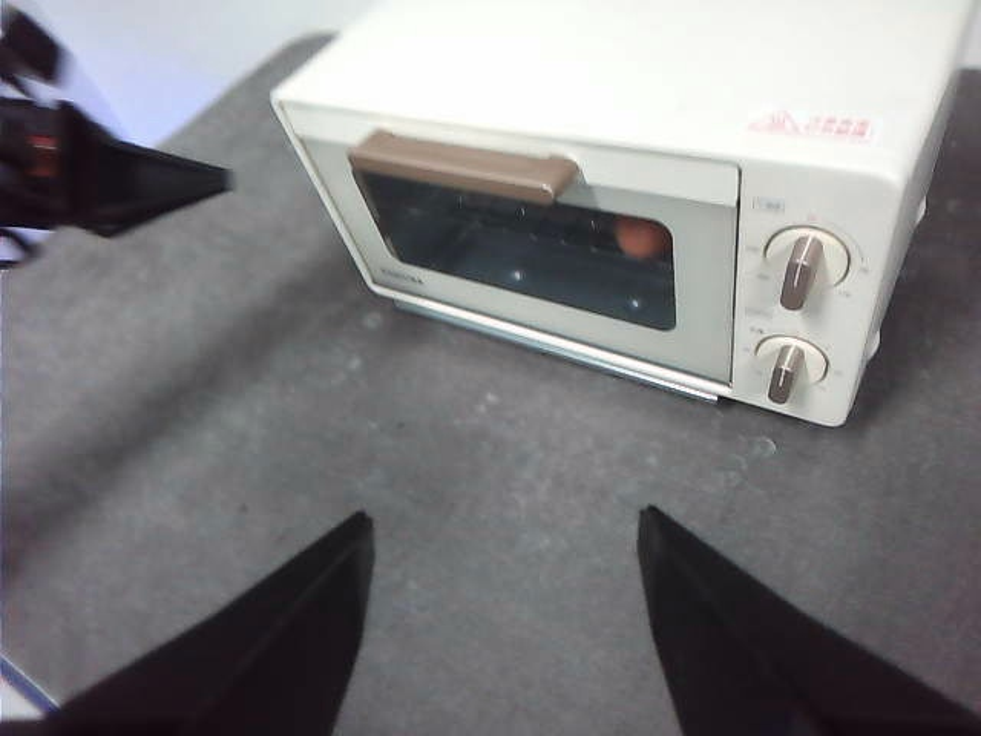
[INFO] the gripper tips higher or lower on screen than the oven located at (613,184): lower
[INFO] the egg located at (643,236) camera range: 38.2 cm
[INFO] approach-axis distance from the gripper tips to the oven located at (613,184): 24.7 cm
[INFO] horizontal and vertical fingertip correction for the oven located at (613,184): right: 5.4 cm; up: 3.2 cm
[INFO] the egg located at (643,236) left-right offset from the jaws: right: 7.7 cm
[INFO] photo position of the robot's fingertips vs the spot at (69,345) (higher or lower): lower
